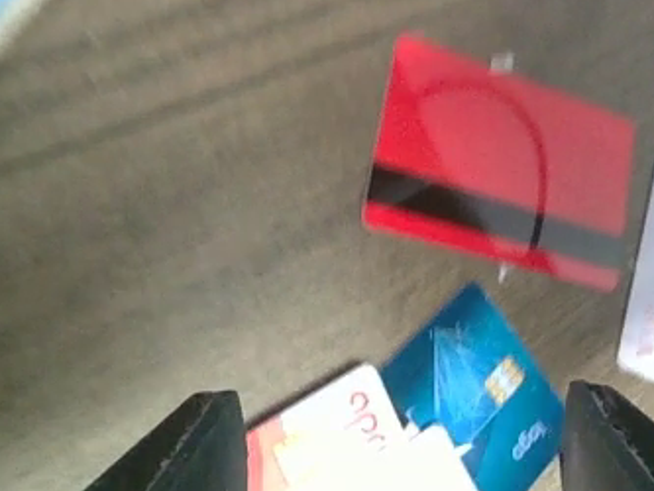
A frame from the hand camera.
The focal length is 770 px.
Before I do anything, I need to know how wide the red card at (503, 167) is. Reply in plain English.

To fit around the red card at (503, 167), the fingers should spread 5.4 cm.

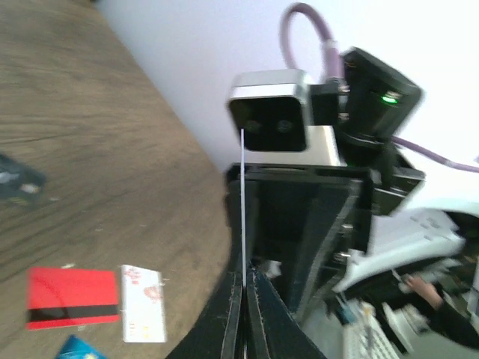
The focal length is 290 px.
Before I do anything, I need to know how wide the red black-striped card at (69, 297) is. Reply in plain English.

To fit around the red black-striped card at (69, 297), the fingers should spread 5.3 cm.

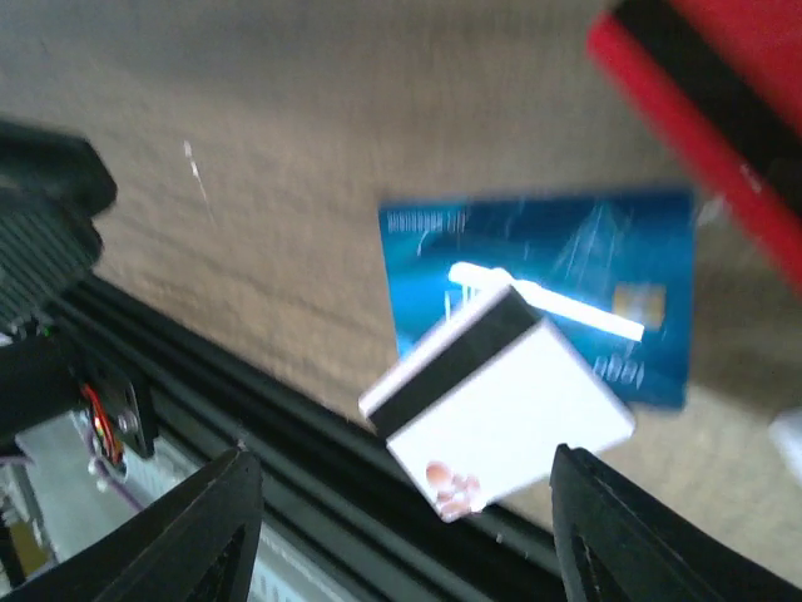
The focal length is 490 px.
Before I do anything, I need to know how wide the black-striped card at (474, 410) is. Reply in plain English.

To fit around the black-striped card at (474, 410), the fingers should spread 5.5 cm.

